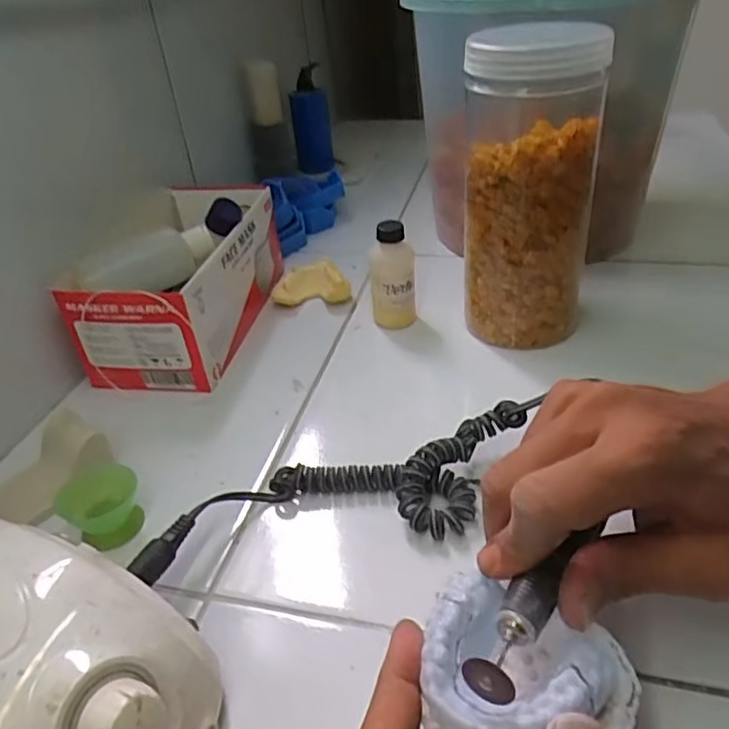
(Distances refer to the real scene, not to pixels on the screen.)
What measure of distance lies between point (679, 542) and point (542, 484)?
67 millimetres

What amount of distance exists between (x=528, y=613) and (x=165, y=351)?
0.32 metres

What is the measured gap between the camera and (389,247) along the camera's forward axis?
1.553 ft

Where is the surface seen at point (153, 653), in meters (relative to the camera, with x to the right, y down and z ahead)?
(-0.082, 0.113, 0.239)

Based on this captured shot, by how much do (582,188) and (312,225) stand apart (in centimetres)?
34.7

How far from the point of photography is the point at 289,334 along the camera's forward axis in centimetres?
54.9

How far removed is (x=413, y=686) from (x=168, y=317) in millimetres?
297

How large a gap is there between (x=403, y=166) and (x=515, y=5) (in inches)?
18.63

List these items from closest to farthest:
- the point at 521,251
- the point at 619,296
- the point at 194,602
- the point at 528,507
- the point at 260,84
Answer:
the point at 528,507 < the point at 194,602 < the point at 521,251 < the point at 619,296 < the point at 260,84

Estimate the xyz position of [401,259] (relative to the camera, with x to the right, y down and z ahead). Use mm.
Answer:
(29, -82, 480)

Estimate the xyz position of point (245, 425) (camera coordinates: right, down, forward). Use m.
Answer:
(-0.105, 0.053, 0.540)

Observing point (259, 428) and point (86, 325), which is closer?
point (86, 325)

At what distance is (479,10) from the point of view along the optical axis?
17.77 inches

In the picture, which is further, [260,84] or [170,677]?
[260,84]

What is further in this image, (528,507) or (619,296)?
(619,296)

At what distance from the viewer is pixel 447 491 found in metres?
0.35

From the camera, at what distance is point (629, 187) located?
22.23 inches

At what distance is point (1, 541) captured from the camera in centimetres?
25.9

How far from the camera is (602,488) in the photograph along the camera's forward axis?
0.699 feet

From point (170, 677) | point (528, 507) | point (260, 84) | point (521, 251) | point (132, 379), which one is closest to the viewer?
point (528, 507)

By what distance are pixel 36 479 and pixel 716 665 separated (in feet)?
1.28

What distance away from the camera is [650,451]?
0.22 meters

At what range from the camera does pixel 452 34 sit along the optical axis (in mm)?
485
